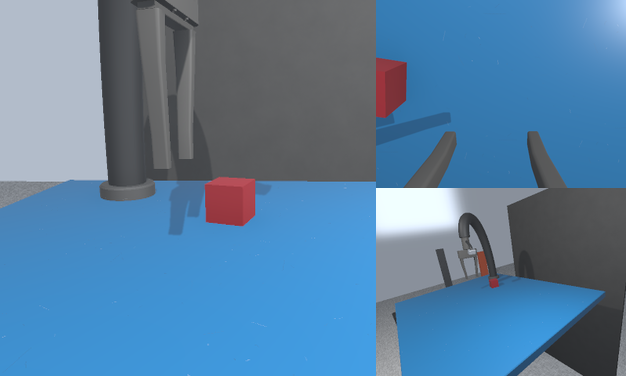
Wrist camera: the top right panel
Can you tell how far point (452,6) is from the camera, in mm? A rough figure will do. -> About 219 mm
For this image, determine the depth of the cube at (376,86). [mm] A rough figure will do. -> About 197 mm
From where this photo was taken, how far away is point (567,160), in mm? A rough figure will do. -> About 288 mm
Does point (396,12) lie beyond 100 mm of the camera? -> Yes
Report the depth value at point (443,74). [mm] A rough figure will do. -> About 244 mm
